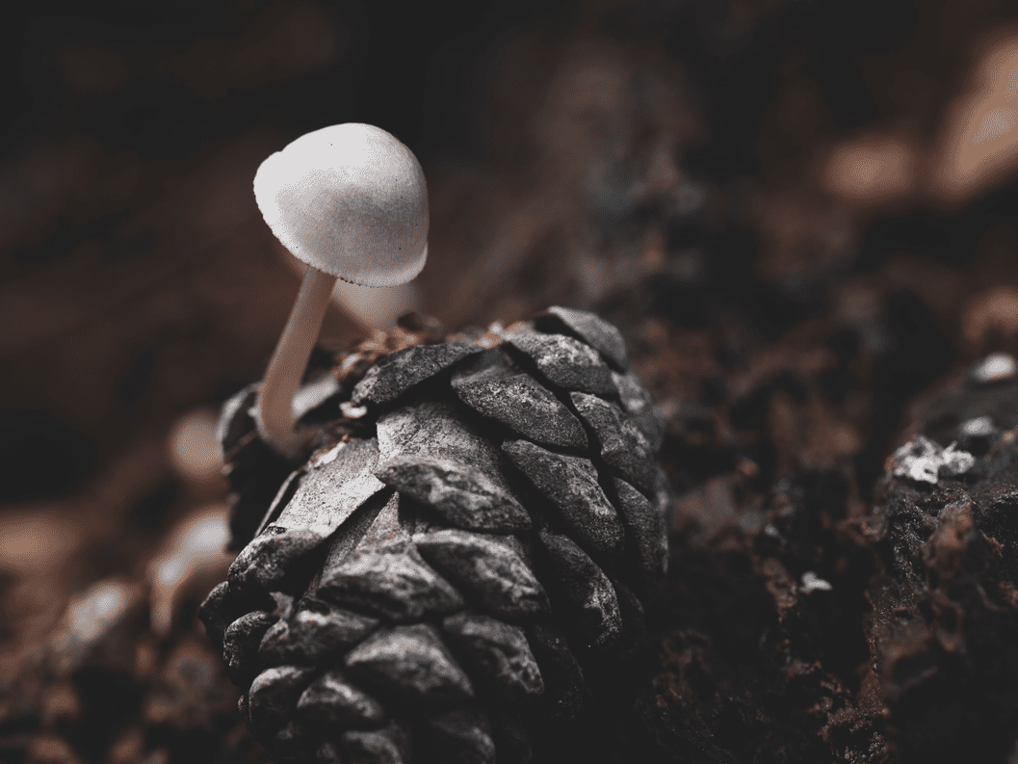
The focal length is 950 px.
Please tell me the depth of pixel 712,725 as seen from the camera. Answer in cm.
8.3 centimetres.
What's the spatial distance between the mushroom stem at 292,362 and the pine cone at 445,561? Answer in cm.
2.5 centimetres.
Which object lies further away from the lens, pixel 246,433 or the pine cone?
Pixel 246,433.
